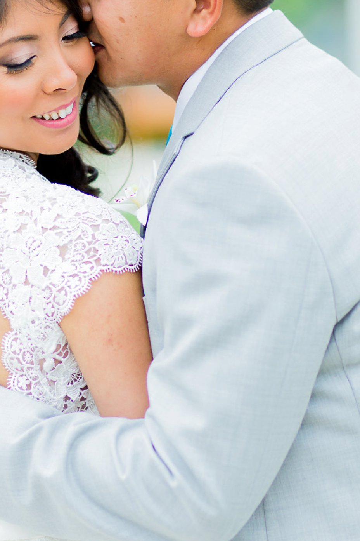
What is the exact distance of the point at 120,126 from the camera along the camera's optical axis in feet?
8.63

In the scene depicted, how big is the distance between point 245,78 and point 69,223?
1.25 ft

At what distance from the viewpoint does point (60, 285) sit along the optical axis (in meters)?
1.81

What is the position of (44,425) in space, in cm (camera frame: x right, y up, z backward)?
(-21, -24, -176)

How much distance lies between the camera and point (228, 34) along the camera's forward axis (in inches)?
78.9

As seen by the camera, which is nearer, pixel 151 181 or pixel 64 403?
pixel 64 403

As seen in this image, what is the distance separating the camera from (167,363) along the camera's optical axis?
64.8 inches

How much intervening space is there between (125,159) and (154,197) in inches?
37.3

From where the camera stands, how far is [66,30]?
2080 millimetres

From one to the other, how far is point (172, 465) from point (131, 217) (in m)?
1.46

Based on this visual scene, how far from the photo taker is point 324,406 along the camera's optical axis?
1743mm

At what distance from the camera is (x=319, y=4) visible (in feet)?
90.0

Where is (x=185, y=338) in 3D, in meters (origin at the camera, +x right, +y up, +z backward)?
(0.01, -0.10, -1.63)

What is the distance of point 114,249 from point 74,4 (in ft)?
1.74

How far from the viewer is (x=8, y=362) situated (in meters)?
1.87

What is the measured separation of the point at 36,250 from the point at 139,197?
2.35ft

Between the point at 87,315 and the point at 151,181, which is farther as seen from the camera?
the point at 151,181

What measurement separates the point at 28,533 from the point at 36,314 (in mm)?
404

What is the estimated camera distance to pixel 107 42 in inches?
81.3

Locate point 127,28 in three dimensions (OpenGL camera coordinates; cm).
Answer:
(-9, 43, -202)
